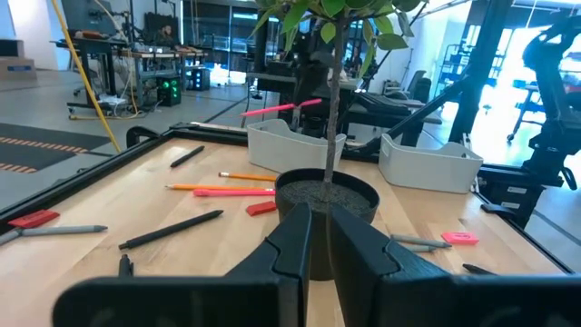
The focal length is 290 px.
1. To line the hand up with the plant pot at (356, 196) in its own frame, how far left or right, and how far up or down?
0.066m right / 0.102m down
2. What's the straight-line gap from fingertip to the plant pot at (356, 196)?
approx. 0.260m
